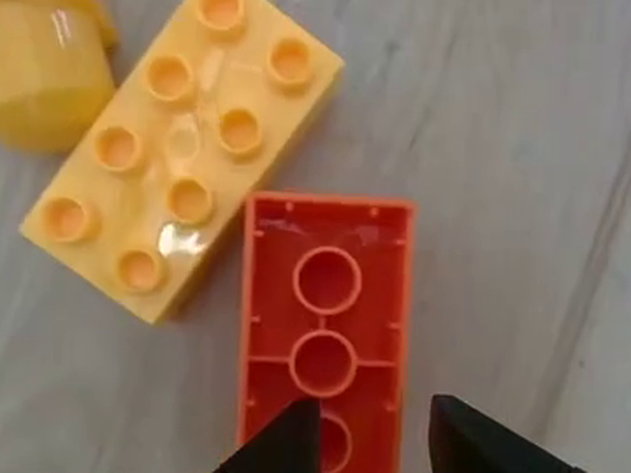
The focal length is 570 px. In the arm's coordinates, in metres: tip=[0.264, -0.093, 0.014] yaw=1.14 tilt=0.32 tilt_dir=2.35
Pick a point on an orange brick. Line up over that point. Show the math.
Orange brick: pixel (326, 373)
Spot straight below the gripper: (369, 413)
Offset right in the picture ~ -0.009 m
Offset up in the picture ~ 0.007 m
Picture right, in the arm's axes = (cos(yaw), sin(yaw)) = (cos(1.14), sin(1.14)) = (0.418, 0.909)
Picture up, in the arm's axes = (-sin(yaw), cos(yaw)) = (-0.909, 0.418)
Move = offset right * picture right + offset up * picture up = -0.009 * (0.418, 0.909) + 0.007 * (-0.909, 0.418) = (-0.010, -0.005) m
Goal = tip + move = (0.264, -0.093) + (-0.010, -0.005) = (0.254, -0.098) m
Length of the move = sqrt((-0.010)**2 + (-0.005)**2) = 0.011 m
Lined up to begin with (within 0.02 m)? 0.011 < 0.02, so yes
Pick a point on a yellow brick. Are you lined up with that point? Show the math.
Yellow brick: pixel (181, 152)
Spot straight below the gripper: (369, 413)
Offset right in the picture ~ -0.035 m
Offset up in the picture ~ 0.050 m
Picture right, in the arm's axes = (cos(yaw), sin(yaw)) = (cos(1.14), sin(1.14)) = (0.418, 0.909)
Picture up, in the arm's axes = (-sin(yaw), cos(yaw)) = (-0.909, 0.418)
Move = offset right * picture right + offset up * picture up = -0.035 * (0.418, 0.909) + 0.050 * (-0.909, 0.418) = (-0.060, -0.011) m
Goal = tip + move = (0.264, -0.093) + (-0.060, -0.011) = (0.204, -0.104) m
Length of the move = sqrt((-0.060)**2 + (-0.011)**2) = 0.061 m
Lined up (within 0.02 m)? 0.061 >= 0.02, so no
